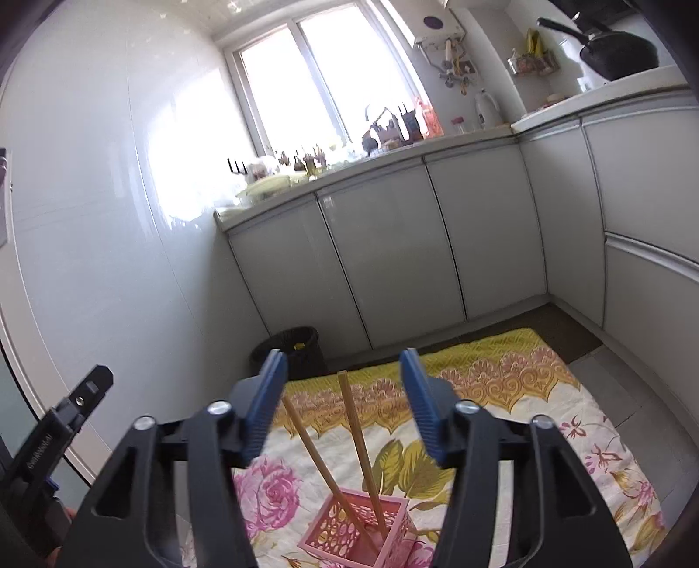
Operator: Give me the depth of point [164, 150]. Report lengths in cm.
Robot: 70.0 cm.
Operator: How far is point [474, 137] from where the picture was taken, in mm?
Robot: 766 mm.
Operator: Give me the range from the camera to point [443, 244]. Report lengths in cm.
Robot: 91.4 cm.
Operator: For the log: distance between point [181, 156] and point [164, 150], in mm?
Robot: 95 mm.
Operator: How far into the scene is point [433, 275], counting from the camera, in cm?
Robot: 95.4 cm.
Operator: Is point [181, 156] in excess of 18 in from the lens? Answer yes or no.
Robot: Yes.
